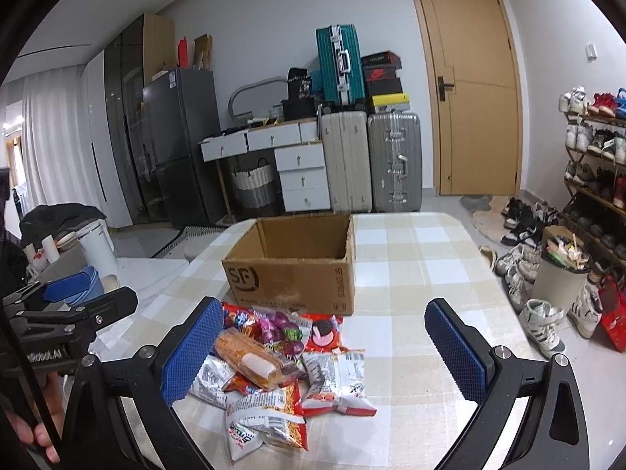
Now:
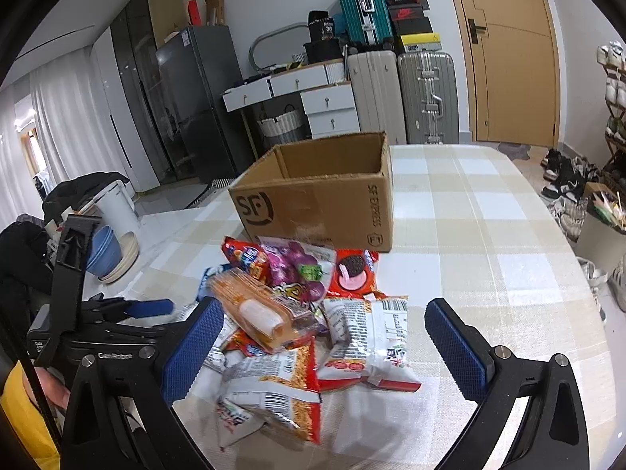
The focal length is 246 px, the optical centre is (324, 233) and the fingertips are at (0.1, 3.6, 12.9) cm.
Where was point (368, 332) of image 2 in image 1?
[336, 375]
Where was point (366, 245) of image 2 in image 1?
[333, 310]
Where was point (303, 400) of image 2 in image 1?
[294, 421]
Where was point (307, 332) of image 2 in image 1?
[291, 376]
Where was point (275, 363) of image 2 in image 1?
[271, 397]
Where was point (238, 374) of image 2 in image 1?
[244, 406]
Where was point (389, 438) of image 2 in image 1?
[356, 448]
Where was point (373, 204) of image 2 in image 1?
[338, 281]
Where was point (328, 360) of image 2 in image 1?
[309, 394]
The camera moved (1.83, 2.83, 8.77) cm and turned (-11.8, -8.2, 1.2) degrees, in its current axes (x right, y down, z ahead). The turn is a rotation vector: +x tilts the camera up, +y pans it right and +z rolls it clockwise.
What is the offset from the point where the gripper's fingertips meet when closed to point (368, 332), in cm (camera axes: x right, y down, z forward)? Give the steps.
Match in image 1: (336, 375)
Lens distortion: too large to triangulate
Estimated depth ≈ 18.6 cm
Right of the camera ≈ 3.6 cm
Down from the camera ≈ 8.1 cm
From the fingertips = (right, down, depth) - fingertips = (3.6, 8.1, 18.6) - (0.1, 3.6, 12.9) = (3.5, 4.5, 5.7) cm
Between the fingers? no
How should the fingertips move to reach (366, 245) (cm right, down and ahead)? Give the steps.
Match in image 1: (333, 310)
Lens distortion: too large to triangulate
Estimated depth ≈ 31.5 cm
Right of the camera = (x - centre x) × depth / focal length = (366 - 324) × 31.5 / 246 = 5.4 cm
Down from the camera = (y - centre y) × depth / focal length = (245 - 233) × 31.5 / 246 = 1.5 cm
From the fingertips = (right, down, depth) - fingertips = (5.4, 1.5, 31.5) - (0.1, 3.6, 12.9) = (5.3, -2.1, 18.6) cm
Between the fingers? no
